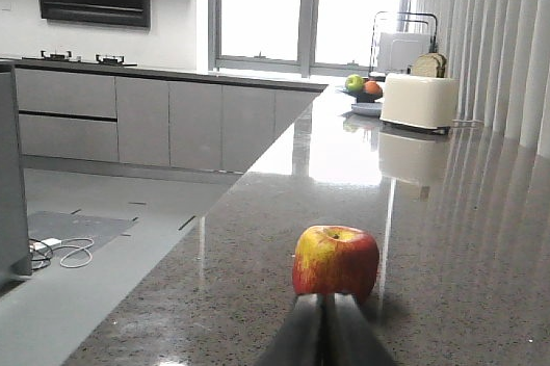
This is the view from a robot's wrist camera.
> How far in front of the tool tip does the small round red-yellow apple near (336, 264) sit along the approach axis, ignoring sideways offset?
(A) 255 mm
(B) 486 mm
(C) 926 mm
(A) 255 mm
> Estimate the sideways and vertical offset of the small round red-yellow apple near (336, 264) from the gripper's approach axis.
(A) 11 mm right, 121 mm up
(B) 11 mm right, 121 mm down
(B) 11 mm right, 121 mm down
